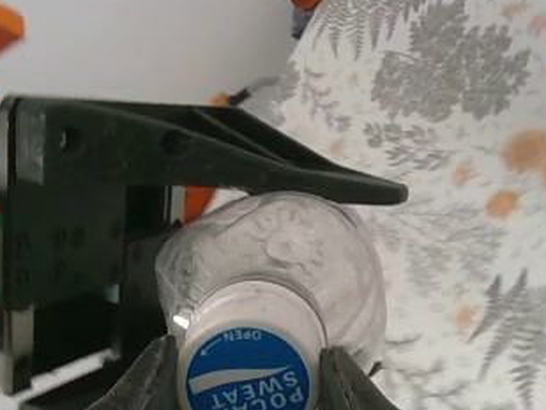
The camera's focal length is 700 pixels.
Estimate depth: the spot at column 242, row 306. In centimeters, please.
13.7 centimeters.
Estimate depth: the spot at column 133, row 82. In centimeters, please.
74.2 centimeters.
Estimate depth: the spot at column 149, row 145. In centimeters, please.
20.2 centimeters.
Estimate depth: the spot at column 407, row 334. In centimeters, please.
49.7 centimeters.
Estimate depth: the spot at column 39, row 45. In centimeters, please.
68.3 centimeters.
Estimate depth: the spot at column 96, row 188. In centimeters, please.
21.7 centimeters.
